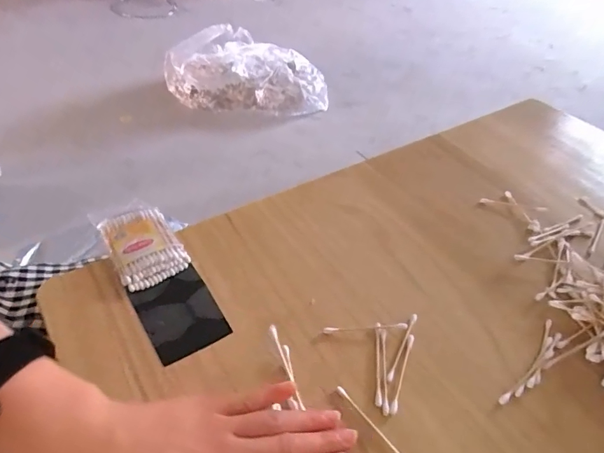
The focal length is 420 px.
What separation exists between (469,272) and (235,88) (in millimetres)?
1332

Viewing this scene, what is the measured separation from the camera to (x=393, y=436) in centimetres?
30.0

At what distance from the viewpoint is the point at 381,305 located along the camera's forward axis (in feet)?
1.279

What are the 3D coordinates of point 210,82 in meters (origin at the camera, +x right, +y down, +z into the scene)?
(-0.325, -0.510, 1.461)

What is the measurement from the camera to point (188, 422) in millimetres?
252

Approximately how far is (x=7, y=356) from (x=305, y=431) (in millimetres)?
186

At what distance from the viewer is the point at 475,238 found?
45.9 cm

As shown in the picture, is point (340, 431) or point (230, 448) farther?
point (340, 431)

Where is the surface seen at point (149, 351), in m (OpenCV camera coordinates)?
(-0.120, 0.098, 0.321)

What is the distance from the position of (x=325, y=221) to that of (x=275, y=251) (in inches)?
2.86

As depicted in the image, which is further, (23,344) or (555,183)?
(555,183)

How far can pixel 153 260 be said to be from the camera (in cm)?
37.3

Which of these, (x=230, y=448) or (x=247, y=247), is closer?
(x=230, y=448)

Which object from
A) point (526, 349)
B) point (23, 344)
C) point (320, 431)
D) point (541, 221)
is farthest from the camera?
point (541, 221)

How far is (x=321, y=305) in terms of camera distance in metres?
0.379

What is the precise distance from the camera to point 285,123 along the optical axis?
1.595 meters

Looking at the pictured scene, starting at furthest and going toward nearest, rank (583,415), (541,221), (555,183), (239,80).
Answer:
1. (239,80)
2. (555,183)
3. (541,221)
4. (583,415)

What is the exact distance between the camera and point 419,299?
39.9cm

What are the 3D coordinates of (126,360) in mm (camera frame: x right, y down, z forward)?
(-135, 103, 315)

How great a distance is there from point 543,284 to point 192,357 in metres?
0.337

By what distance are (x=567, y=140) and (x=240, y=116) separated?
1.240 m

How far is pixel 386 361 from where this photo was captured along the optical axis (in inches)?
13.15

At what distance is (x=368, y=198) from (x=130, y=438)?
35.0cm
